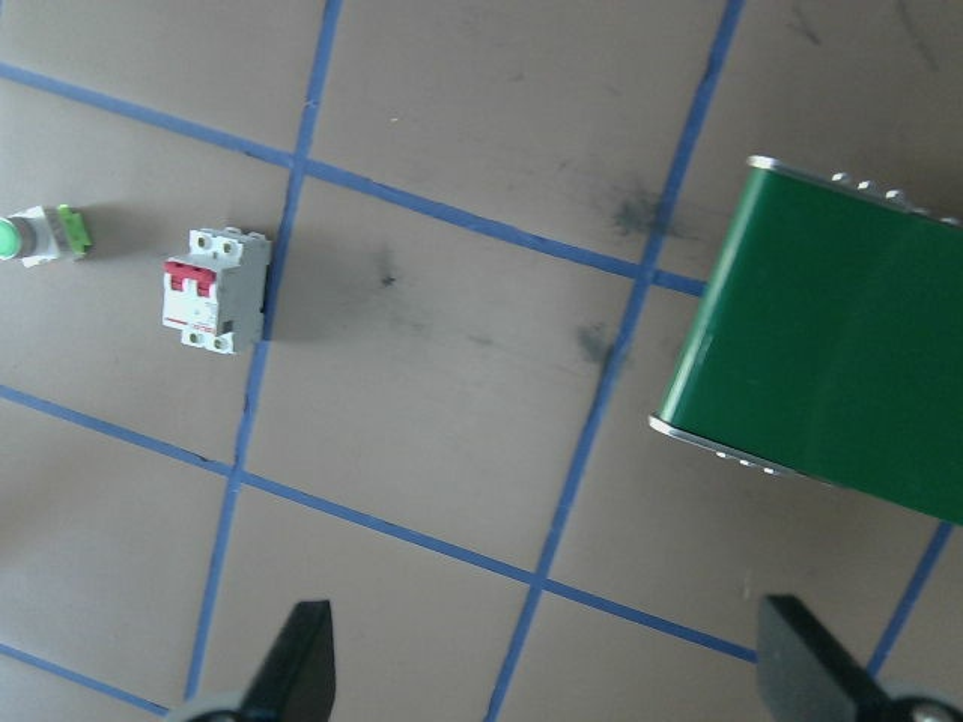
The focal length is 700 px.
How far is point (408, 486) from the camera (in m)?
0.51
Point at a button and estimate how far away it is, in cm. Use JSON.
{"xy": [38, 236], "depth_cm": 46.8}
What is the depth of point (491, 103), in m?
0.45
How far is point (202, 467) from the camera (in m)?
0.54
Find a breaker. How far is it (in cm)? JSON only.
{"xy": [218, 288], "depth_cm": 43.2}
